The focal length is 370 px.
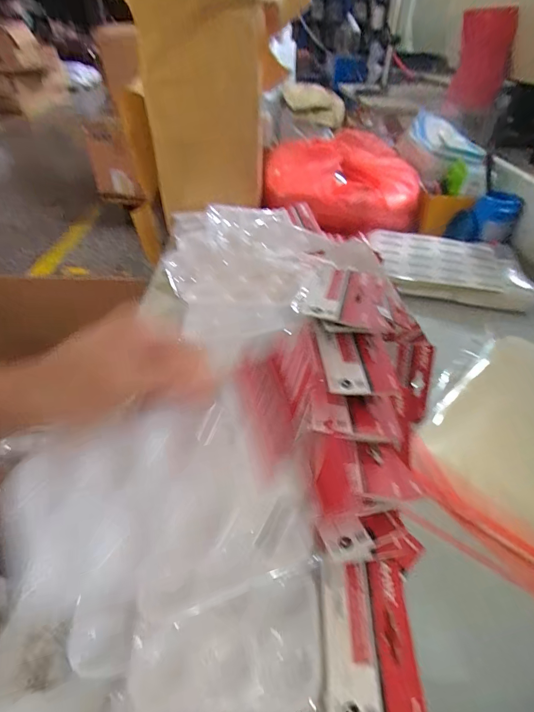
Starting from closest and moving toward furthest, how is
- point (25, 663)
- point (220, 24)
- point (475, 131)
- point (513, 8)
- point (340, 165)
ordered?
1. point (25, 663)
2. point (220, 24)
3. point (340, 165)
4. point (475, 131)
5. point (513, 8)

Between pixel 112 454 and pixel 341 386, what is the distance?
181 millimetres

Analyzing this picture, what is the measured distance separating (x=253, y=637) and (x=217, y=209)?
0.620 m

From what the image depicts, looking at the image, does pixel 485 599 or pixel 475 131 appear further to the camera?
pixel 475 131

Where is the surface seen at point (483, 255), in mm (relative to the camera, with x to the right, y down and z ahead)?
(430, -200, 712)

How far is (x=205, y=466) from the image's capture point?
20.1cm

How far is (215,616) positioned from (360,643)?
0.102 m

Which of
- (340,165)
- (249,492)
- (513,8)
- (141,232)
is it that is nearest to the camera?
(249,492)

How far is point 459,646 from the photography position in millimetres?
288

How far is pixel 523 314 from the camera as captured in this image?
0.612 meters

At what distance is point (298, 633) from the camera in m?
0.248

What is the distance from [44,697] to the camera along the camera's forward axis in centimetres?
27.0

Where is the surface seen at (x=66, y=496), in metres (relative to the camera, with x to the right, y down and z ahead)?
(-0.112, 0.078, 0.208)

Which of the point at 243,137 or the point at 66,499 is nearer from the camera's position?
the point at 66,499

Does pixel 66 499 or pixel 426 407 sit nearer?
pixel 66 499

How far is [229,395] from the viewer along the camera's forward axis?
204mm

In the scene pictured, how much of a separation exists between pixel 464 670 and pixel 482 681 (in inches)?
0.50

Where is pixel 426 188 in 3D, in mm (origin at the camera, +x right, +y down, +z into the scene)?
(364, -382, 824)

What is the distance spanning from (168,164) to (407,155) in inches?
24.29

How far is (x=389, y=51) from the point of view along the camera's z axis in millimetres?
1999

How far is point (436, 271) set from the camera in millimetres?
660

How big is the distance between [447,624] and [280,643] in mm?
156

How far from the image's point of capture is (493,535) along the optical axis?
0.351m
